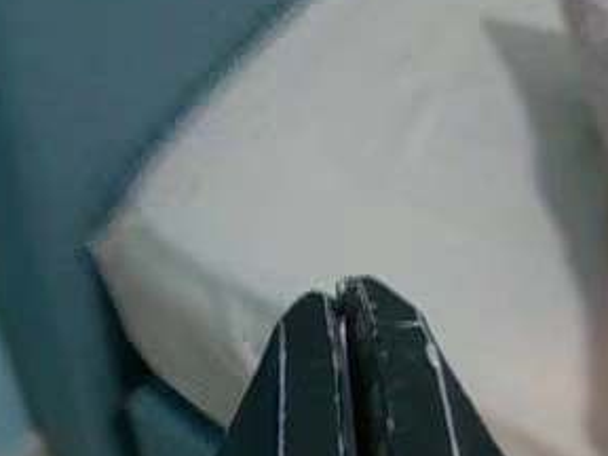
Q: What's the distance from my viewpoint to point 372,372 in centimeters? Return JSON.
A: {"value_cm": 8.6}
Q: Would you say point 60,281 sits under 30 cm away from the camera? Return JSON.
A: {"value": false}
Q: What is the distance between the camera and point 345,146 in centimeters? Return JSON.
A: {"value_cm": 62.1}
